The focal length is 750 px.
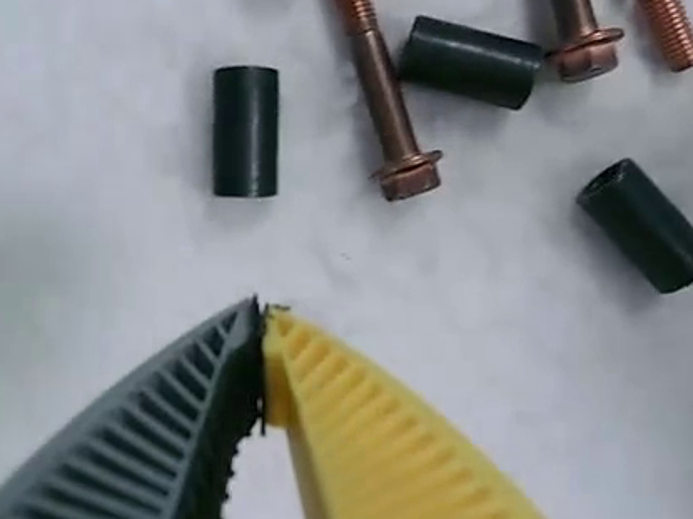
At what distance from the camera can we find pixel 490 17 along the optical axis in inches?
8.06

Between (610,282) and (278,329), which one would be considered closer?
(278,329)

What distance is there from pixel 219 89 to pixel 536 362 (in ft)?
0.379

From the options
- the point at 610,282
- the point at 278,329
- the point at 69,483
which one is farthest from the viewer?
the point at 610,282

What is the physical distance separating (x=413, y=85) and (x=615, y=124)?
5.6cm

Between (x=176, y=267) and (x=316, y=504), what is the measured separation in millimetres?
133

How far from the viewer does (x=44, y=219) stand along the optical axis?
0.699 ft

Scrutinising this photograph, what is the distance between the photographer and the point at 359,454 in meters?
0.095

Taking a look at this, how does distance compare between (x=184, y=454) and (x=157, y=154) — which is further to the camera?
(x=157, y=154)

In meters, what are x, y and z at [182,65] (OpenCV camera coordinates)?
(-0.046, -0.055, 0.208)

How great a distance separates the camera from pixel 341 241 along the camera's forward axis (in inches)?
8.38

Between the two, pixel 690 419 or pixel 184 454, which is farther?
pixel 690 419

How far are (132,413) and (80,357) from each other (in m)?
0.132

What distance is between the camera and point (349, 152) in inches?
8.26

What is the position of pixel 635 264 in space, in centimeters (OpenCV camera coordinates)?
(7.8, 0.1, 20.8)

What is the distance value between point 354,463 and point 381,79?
128 millimetres

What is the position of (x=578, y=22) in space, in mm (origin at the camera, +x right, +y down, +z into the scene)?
(60, -61, 193)

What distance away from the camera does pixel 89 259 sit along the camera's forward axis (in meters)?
0.214

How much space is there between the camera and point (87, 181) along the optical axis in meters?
0.212

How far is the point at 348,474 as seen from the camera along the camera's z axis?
92mm

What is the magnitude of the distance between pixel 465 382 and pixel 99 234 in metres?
0.112

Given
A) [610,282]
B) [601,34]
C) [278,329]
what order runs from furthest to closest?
1. [610,282]
2. [601,34]
3. [278,329]

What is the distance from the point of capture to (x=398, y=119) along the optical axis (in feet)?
0.653
